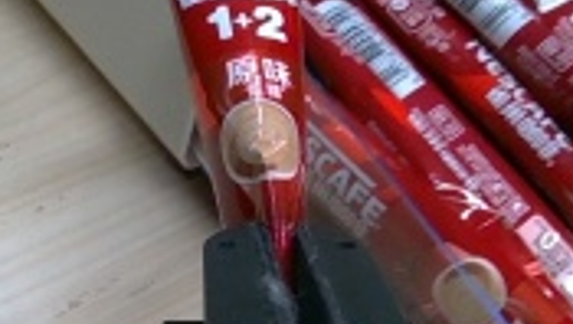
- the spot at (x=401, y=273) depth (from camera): 162 mm
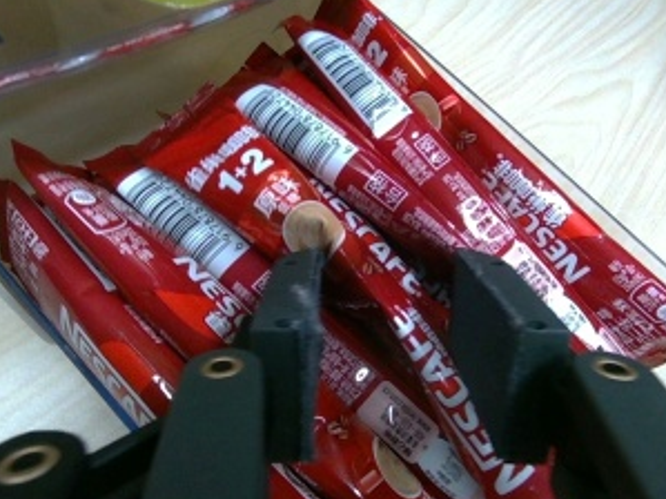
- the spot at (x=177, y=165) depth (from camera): 117 mm
